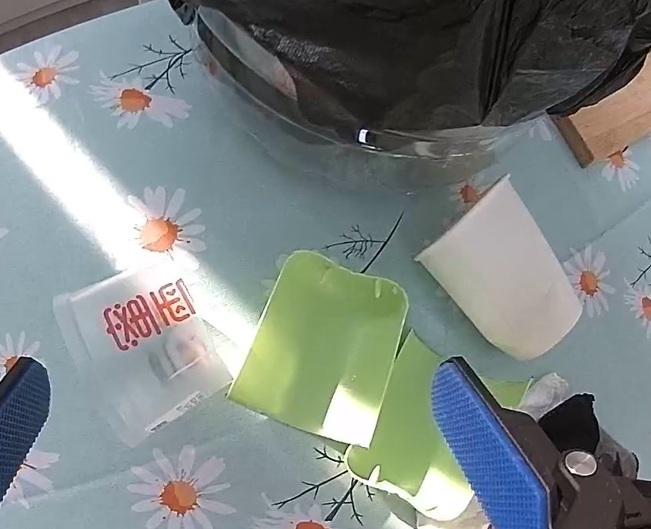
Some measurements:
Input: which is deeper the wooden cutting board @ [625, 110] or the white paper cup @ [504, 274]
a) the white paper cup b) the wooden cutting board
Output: b
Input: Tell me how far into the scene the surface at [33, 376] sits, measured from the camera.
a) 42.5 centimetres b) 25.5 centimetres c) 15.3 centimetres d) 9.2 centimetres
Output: d
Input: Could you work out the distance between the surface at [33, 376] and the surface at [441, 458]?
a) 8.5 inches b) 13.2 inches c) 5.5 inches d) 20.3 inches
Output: a
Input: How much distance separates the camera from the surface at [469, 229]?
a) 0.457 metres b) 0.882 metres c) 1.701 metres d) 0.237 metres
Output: d
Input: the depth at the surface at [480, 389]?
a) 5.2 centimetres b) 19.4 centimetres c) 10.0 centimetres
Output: c
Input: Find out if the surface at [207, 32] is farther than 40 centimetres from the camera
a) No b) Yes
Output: a
